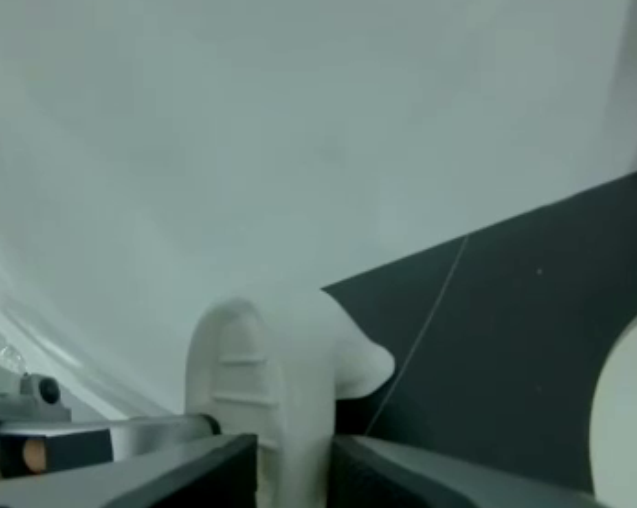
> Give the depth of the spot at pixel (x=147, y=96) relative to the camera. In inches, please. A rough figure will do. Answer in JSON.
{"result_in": 6}
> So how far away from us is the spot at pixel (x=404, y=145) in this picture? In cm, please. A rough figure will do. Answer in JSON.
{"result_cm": 16}
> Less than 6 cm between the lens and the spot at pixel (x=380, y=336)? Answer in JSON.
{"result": false}
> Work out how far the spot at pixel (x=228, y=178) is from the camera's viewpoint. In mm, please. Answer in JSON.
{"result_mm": 195}
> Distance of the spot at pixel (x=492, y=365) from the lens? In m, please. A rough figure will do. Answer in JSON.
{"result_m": 0.11}
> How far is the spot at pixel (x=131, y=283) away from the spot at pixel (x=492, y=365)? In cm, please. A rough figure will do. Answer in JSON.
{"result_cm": 35}
